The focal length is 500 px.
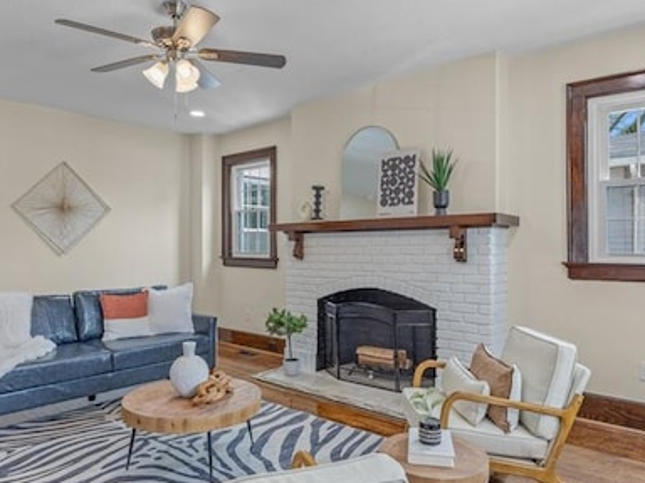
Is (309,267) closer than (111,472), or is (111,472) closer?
(111,472)

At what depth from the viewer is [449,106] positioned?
4.11 metres

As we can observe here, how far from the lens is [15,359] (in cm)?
337

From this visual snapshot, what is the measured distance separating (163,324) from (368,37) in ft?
9.56

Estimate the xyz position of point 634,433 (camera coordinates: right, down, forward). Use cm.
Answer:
(207, 128, 342)

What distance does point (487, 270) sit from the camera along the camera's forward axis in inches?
150

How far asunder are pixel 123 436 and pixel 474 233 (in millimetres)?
2858

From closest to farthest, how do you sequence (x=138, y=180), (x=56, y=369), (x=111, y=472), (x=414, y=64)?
(x=111, y=472)
(x=56, y=369)
(x=414, y=64)
(x=138, y=180)

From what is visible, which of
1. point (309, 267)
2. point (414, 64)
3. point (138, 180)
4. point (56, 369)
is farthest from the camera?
point (138, 180)

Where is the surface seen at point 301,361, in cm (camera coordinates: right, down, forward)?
(-21, 117, 488)

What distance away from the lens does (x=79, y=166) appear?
17.9 feet

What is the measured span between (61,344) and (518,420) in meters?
3.44

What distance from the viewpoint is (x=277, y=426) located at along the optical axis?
11.4 feet

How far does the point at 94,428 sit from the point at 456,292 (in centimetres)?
280

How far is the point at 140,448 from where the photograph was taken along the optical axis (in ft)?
10.0

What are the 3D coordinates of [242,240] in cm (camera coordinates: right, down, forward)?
(-101, -1, 629)

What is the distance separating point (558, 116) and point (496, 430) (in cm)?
245

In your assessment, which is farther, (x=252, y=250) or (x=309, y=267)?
(x=252, y=250)

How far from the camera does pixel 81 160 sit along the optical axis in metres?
5.47

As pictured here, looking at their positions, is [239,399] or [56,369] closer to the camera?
[239,399]

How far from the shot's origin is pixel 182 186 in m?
6.48

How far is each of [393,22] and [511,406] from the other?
7.98 ft

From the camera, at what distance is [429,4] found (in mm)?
3067
